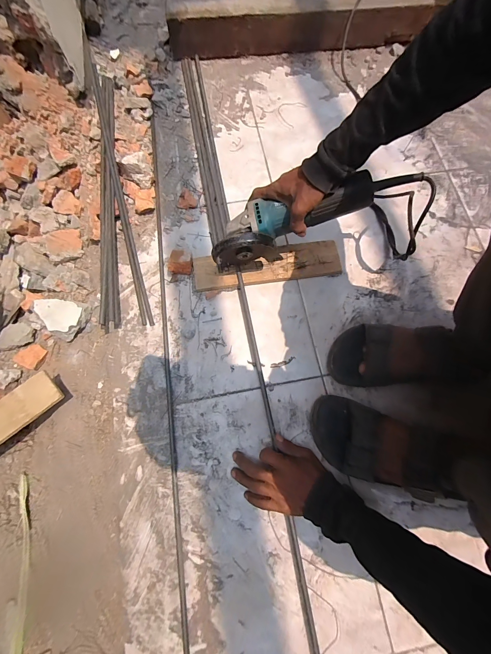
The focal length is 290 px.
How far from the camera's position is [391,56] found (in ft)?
2.404

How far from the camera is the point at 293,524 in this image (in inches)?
17.72

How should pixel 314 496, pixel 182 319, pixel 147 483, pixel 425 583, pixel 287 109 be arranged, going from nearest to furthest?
pixel 425 583, pixel 314 496, pixel 147 483, pixel 182 319, pixel 287 109

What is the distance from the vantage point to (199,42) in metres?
0.691

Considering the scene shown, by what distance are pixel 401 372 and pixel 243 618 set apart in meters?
0.441

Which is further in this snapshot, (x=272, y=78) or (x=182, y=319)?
(x=272, y=78)

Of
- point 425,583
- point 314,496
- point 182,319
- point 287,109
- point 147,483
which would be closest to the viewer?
point 425,583

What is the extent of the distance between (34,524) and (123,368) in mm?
297

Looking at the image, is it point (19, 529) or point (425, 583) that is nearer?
point (425, 583)

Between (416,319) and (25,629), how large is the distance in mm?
833

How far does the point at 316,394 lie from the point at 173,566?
0.344 m

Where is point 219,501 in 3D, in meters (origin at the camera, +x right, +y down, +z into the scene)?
(-0.042, 0.281, 0.459)

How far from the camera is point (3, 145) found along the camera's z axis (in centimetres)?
61.5

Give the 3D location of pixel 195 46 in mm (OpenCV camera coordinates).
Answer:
(-121, -683, 697)

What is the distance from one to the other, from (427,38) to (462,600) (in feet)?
1.842

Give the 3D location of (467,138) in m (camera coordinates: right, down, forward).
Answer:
(0.519, -0.442, 0.670)

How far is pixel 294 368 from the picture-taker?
1.712 ft

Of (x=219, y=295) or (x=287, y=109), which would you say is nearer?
(x=219, y=295)

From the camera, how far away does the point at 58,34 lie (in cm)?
52.5

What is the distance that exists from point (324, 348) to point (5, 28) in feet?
2.786

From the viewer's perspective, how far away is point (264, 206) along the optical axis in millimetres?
472

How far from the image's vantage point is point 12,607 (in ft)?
1.499

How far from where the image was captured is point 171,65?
722 millimetres
